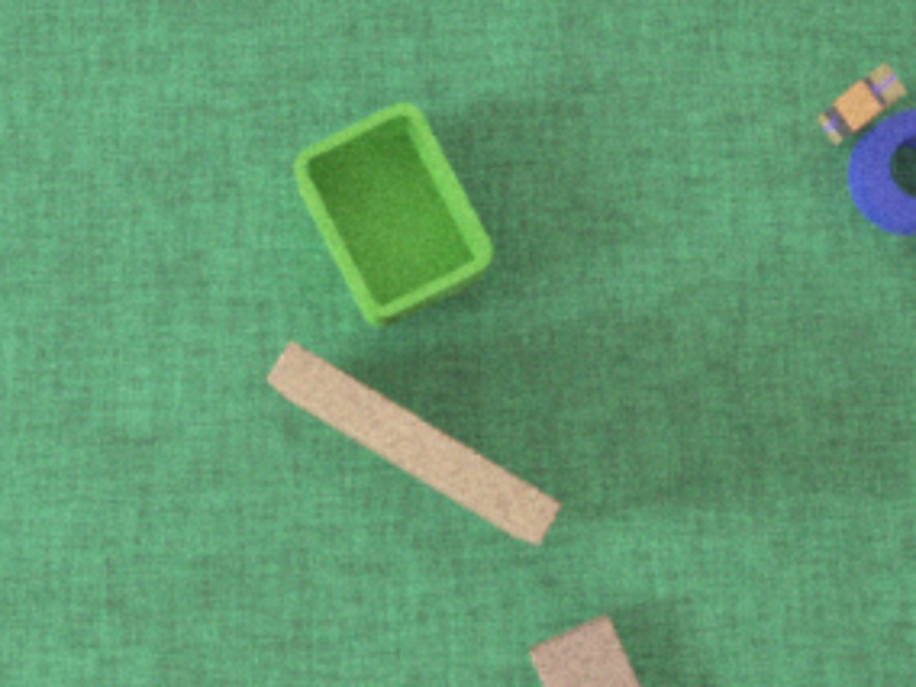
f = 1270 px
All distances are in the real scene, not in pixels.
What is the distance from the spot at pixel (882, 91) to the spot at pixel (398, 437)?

27.0 cm

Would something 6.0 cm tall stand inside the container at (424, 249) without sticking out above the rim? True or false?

False

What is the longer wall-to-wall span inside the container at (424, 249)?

7.7 cm

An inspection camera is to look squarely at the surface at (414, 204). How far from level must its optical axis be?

90°

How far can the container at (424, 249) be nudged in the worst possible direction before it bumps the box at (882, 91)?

18.0 cm

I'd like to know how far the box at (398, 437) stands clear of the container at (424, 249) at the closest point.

3.3 cm

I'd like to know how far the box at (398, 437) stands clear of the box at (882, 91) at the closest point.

23.2 cm

